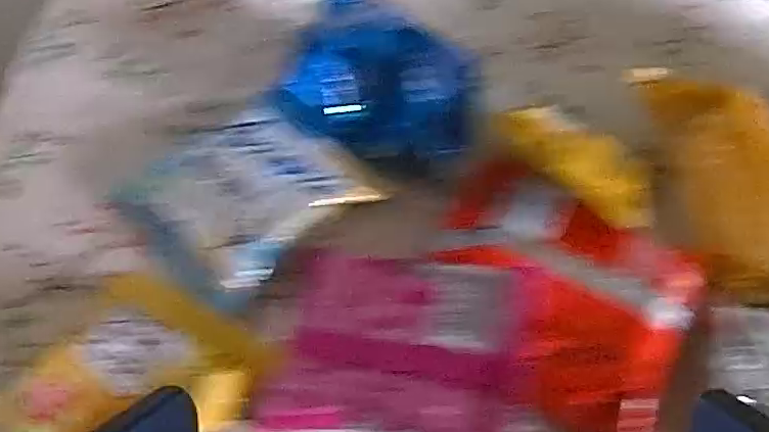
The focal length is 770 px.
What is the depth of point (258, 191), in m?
0.27
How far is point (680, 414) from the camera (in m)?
0.26
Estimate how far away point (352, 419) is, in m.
0.22
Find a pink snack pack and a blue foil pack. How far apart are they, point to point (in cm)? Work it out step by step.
Pink snack pack: pixel (400, 346), depth ~ 22.6 cm
Blue foil pack: pixel (371, 83), depth ~ 28.1 cm
Difference across the image ~ 9.0 cm
Depth difference = 28.1 - 22.6 = 5.5 cm
Total distance = sqrt(difference across the image**2 + depth difference**2) = sqrt(9.0**2 + 5.5**2) = 10.5 cm
